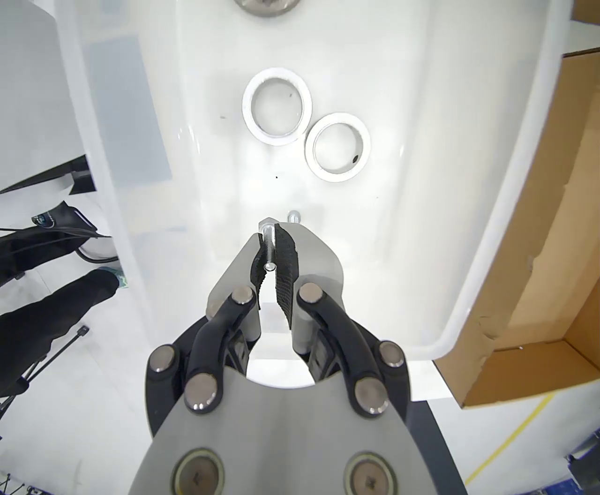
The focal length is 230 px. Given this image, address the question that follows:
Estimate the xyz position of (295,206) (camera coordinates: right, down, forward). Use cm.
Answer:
(0.6, -3.1, 20.1)

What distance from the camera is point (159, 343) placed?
145 millimetres

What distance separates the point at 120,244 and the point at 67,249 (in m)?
1.052

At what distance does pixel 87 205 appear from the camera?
57.1 cm

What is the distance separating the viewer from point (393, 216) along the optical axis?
0.667ft

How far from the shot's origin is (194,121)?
17.2 cm

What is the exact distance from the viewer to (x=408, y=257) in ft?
0.729

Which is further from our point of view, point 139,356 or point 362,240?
point 139,356

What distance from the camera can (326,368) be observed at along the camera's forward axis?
7.7cm

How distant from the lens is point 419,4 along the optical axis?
0.445 ft

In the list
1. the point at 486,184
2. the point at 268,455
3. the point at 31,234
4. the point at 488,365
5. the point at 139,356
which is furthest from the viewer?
the point at 139,356

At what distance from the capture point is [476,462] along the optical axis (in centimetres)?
202.8

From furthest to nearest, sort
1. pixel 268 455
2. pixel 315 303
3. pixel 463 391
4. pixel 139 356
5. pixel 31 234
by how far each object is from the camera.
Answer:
pixel 139 356, pixel 31 234, pixel 463 391, pixel 315 303, pixel 268 455

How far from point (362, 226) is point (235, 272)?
14.5cm

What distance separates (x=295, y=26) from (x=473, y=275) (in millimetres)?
192

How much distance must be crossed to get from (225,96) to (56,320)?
3.574 ft

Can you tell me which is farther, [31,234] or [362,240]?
[31,234]

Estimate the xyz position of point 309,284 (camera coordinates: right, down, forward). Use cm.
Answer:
(0.8, 1.7, 8.8)

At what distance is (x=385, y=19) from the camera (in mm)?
141

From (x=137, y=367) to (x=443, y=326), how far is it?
1.765 meters

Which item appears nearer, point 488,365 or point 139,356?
point 488,365

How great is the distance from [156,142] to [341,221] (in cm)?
16.7

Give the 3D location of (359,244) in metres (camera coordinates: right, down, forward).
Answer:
(0.069, 0.003, 0.217)
